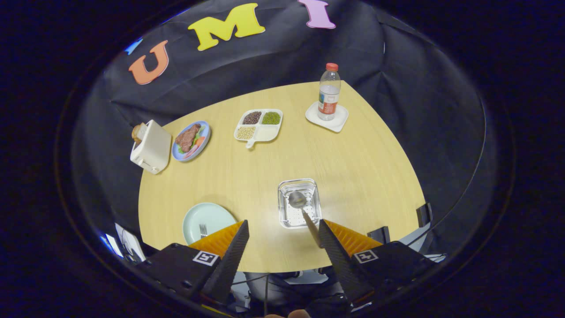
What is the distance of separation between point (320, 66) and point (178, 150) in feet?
2.799

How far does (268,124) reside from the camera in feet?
1.459

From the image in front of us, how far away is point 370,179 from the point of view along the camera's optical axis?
320 mm

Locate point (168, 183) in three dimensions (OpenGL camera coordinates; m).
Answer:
(-0.455, -0.095, -0.399)

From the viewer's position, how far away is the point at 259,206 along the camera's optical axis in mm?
337

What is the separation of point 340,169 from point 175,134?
745 mm

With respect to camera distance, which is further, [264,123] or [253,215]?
[264,123]

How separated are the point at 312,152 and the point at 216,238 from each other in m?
0.342

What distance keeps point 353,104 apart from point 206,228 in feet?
2.282

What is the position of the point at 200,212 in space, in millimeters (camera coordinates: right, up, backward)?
(-244, -164, -323)

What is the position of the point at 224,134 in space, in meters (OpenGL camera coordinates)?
(-0.226, 0.113, -0.477)

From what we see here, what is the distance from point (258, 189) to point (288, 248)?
0.628 ft

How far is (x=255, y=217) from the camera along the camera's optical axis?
1.058 feet

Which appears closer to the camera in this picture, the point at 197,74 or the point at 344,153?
the point at 344,153

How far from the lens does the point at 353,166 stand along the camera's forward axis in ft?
1.138

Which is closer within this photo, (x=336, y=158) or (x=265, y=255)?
(x=265, y=255)

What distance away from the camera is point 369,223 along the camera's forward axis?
0.864 feet

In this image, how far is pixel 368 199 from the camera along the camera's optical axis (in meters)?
0.295

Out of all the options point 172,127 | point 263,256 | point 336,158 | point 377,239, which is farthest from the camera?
point 172,127

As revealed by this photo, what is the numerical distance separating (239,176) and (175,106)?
28.25 inches

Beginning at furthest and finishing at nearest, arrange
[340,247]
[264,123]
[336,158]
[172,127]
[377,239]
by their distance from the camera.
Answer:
[172,127] → [264,123] → [336,158] → [377,239] → [340,247]

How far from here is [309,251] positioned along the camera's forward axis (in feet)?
0.860

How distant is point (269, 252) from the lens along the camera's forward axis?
0.885 ft
